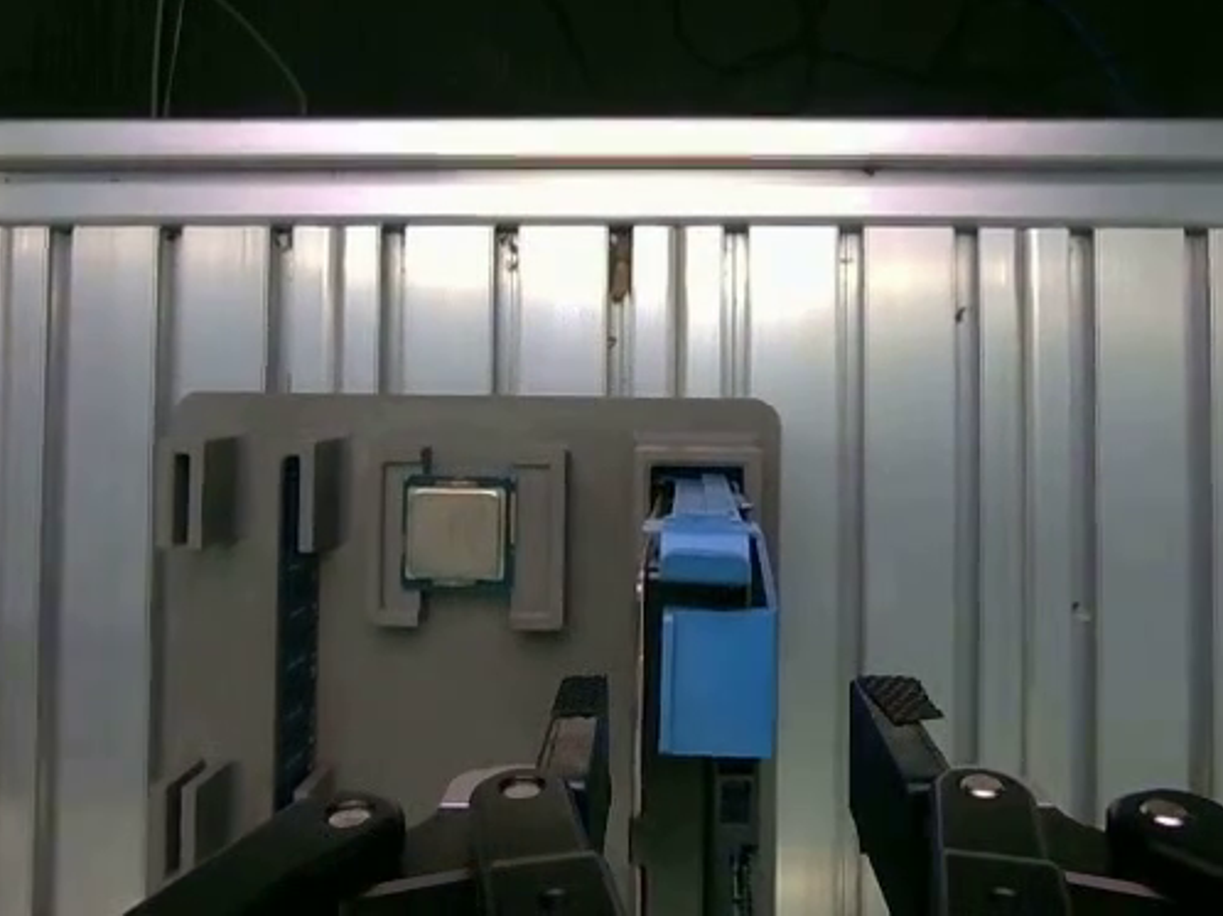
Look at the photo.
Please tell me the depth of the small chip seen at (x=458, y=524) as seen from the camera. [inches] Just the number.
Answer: 12.4
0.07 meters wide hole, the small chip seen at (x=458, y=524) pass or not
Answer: yes
